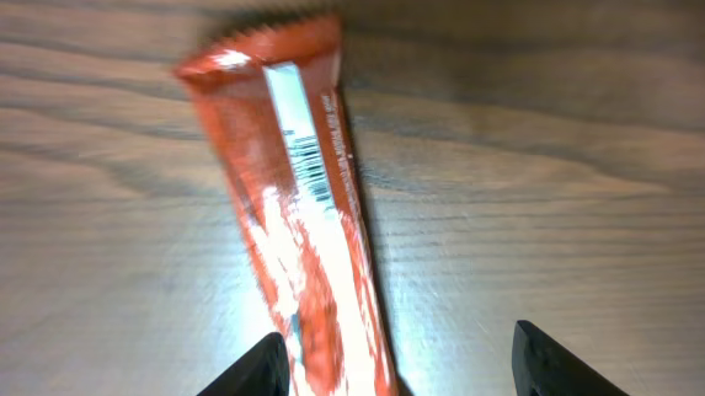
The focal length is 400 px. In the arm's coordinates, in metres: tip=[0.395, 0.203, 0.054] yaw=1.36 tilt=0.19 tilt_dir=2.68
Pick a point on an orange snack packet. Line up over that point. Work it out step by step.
Orange snack packet: pixel (261, 79)
Going straight down, the gripper lands at: (382, 267)
Error right in the image ≈ -0.037 m
Error up in the image ≈ 0.068 m
Image right, in the arm's axes = (cos(yaw), sin(yaw)) = (cos(1.36), sin(1.36)) = (0.209, 0.978)
Image up, in the arm's axes = (-sin(yaw), cos(yaw)) = (-0.978, 0.209)
Move = error right × image right + error up × image up = -0.037 × (0.209, 0.978) + 0.068 × (-0.978, 0.209) = (-0.074, -0.022) m
Target = tip + move = (0.395, 0.203) + (-0.074, -0.022) = (0.321, 0.181) m
Length of the move = √((-0.074)² + (-0.022)²) = 0.077 m
Already lined up (within 0.02 m)? 0.077 ≥ 0.02, so no
